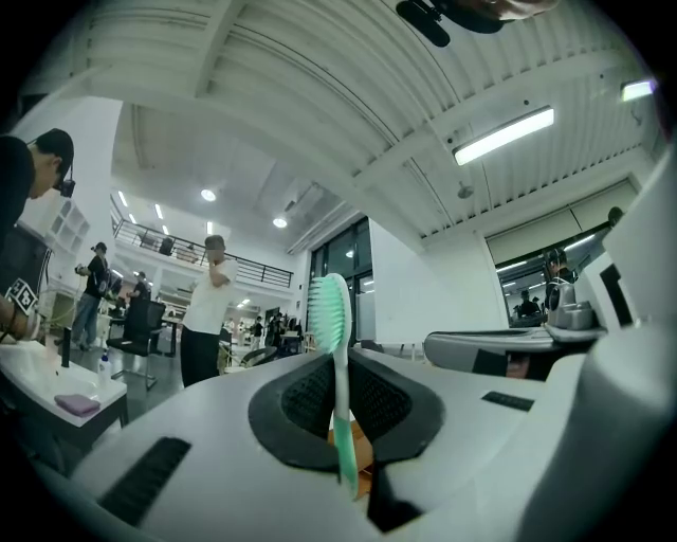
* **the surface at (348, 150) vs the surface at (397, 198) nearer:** The surface at (348, 150)
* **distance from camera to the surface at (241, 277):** 17 feet
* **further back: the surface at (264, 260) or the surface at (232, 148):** The surface at (264, 260)
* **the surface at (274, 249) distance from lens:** 21 feet
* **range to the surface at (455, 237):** 8 feet
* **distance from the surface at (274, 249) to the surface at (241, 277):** 6 feet
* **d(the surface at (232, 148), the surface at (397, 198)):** 15 feet
